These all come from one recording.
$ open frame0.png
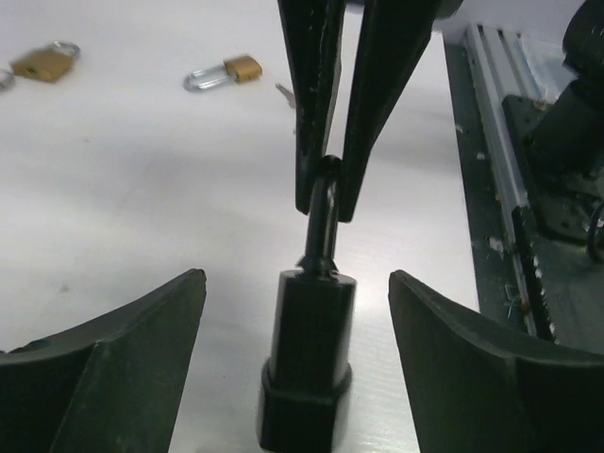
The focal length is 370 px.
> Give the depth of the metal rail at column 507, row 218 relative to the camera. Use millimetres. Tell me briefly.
The camera is 302 millimeters from the metal rail at column 507, row 218.
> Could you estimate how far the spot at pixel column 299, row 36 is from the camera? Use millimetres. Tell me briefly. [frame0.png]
Its depth is about 90 millimeters.
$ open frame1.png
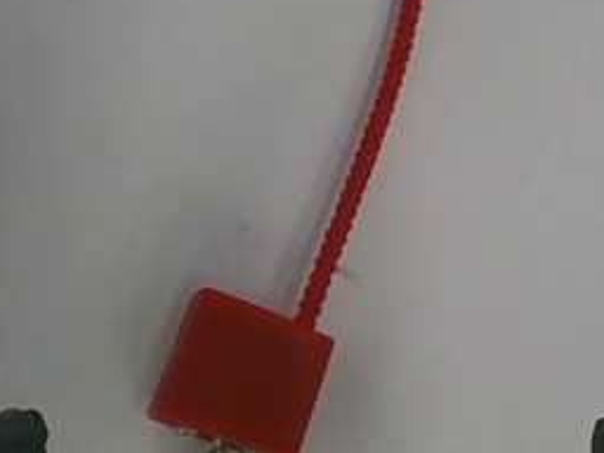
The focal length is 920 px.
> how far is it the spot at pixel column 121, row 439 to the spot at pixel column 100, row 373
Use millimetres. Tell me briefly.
16 millimeters
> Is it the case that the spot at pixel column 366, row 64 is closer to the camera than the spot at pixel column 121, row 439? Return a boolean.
false
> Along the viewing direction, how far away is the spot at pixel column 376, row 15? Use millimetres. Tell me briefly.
Roughly 245 millimeters.
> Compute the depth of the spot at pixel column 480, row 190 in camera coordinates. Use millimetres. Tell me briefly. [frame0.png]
327 millimeters from the camera.
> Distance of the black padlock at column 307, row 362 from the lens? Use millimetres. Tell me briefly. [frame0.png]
97 millimeters or so.
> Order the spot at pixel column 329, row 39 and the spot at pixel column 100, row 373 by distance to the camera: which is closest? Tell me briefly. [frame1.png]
The spot at pixel column 100, row 373 is closer to the camera.
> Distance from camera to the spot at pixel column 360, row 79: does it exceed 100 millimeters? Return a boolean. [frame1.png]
true
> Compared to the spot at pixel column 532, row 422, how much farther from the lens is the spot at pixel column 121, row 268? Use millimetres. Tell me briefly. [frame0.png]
Close to 151 millimeters.
